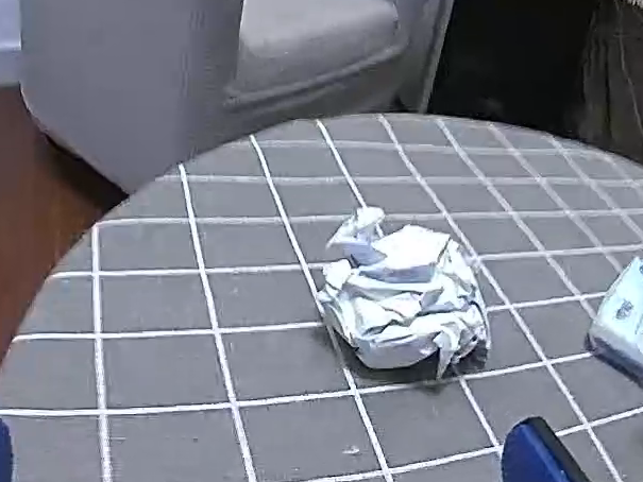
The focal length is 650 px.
Query: Tell me how wide the white wrapper at pixel (x=402, y=295) is. Tell me briefly.
Result: Close to 60 mm.
Query: The white wrapper at pixel (x=402, y=295) or the grey armchair at pixel (x=153, y=55), which one's closer? Tell me briefly.
Result: Going with the white wrapper.
